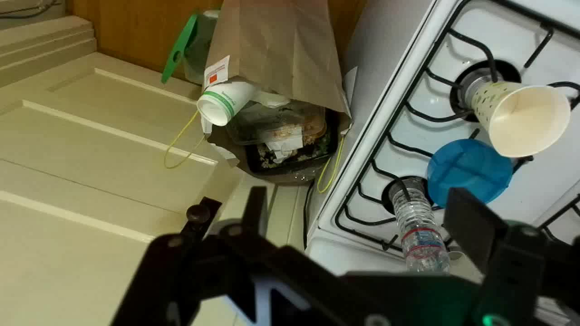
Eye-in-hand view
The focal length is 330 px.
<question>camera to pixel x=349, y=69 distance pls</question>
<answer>Roughly 0.996 metres</answer>
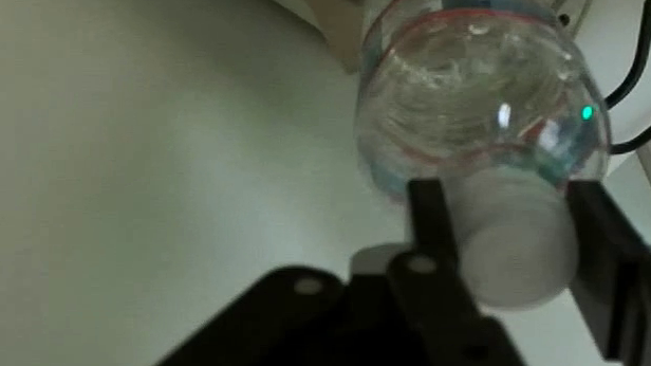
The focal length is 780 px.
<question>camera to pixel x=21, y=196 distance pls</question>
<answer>Roughly 0.281 metres</answer>
